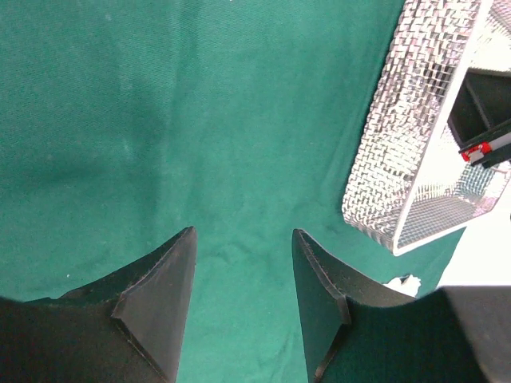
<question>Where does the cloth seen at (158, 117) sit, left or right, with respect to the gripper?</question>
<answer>left</answer>
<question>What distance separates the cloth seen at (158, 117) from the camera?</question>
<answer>around 16.8 cm</answer>
